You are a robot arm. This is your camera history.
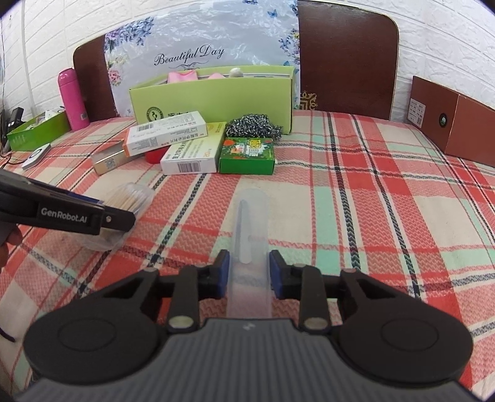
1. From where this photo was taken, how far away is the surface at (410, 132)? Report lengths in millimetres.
346 millimeters.
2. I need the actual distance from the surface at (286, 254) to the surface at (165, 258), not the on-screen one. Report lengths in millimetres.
95 millimeters.
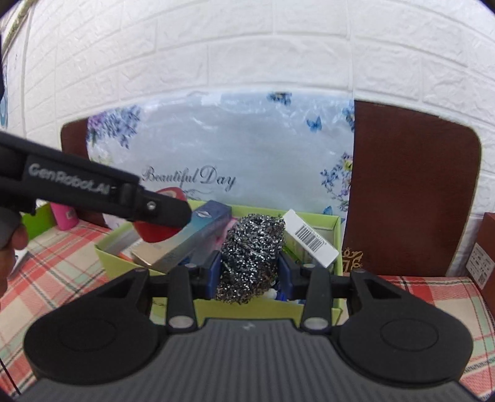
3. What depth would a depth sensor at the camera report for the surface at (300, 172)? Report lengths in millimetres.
291 millimeters.
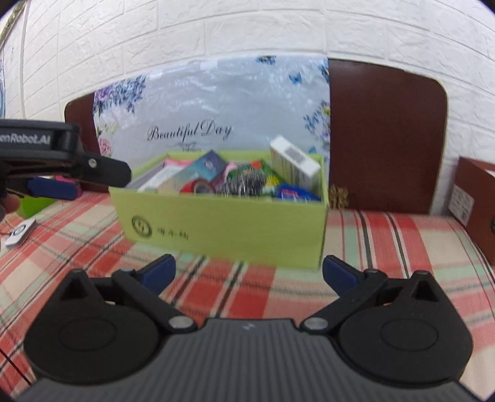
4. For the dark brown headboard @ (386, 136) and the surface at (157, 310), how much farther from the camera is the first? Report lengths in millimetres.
242 millimeters.
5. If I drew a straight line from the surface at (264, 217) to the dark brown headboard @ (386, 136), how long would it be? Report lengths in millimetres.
244 millimeters.
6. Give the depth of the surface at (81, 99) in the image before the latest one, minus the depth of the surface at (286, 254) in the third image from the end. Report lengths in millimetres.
218 millimeters.
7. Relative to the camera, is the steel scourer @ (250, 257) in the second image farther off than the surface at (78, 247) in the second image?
No.
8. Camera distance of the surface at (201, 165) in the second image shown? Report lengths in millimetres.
329 millimeters.
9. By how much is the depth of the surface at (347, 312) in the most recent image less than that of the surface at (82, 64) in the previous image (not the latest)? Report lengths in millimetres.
296 millimeters.
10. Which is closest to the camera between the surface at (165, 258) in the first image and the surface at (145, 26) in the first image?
The surface at (165, 258) in the first image.
